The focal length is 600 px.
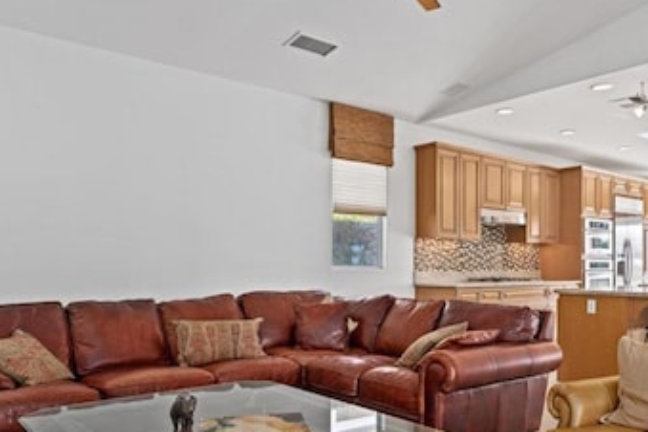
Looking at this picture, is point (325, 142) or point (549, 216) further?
point (549, 216)

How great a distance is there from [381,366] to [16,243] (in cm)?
267

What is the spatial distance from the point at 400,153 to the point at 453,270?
1.57m

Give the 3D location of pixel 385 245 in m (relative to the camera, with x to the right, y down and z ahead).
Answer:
(0.67, 0.33, 6.30)

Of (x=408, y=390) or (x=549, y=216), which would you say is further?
(x=549, y=216)

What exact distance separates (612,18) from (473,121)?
75.5 inches

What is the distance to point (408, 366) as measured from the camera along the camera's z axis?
368cm

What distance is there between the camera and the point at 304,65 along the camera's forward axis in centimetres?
523

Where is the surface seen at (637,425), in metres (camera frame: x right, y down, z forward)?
(1.31, 0.87, 2.29)

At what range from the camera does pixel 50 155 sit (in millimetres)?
4576

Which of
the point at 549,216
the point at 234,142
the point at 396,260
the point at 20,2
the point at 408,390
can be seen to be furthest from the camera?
the point at 549,216

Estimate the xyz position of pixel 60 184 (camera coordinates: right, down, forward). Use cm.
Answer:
(-187, -21, 459)

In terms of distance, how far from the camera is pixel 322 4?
4459mm

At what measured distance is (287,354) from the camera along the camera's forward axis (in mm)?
4396

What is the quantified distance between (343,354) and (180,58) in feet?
8.70

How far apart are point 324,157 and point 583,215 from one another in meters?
3.78

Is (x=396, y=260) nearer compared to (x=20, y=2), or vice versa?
(x=20, y=2)

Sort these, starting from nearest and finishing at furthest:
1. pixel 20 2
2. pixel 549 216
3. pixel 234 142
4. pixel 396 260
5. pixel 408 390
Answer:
pixel 408 390 → pixel 20 2 → pixel 234 142 → pixel 396 260 → pixel 549 216

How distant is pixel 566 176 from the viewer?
303 inches

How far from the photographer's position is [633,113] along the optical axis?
5.73 meters

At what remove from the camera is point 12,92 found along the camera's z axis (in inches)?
176

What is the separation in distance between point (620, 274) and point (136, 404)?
7214mm

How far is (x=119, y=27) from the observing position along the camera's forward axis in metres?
4.55
